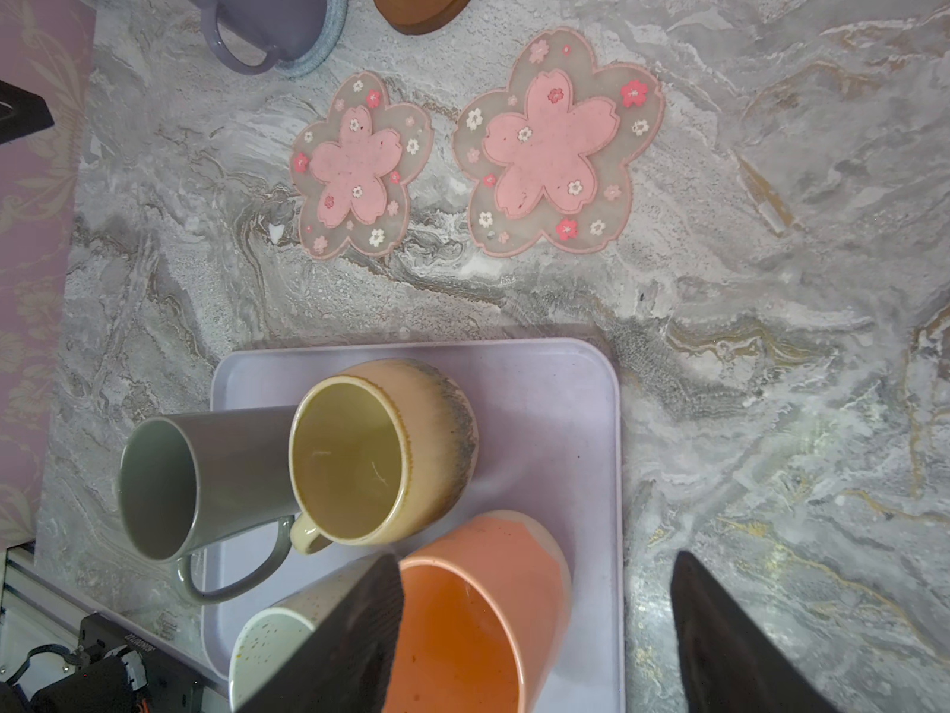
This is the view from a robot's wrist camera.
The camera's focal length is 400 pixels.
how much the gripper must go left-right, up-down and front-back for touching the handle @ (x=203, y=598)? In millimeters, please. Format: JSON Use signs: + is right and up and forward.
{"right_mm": -204, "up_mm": -157, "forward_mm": 99}
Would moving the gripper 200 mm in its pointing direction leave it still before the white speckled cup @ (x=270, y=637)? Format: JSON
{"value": false}
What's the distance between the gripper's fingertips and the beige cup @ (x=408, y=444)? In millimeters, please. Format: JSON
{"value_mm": 129}
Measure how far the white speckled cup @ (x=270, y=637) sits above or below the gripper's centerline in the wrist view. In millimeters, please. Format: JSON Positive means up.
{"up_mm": -174}
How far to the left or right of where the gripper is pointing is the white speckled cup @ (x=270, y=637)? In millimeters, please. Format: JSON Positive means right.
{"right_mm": -160}
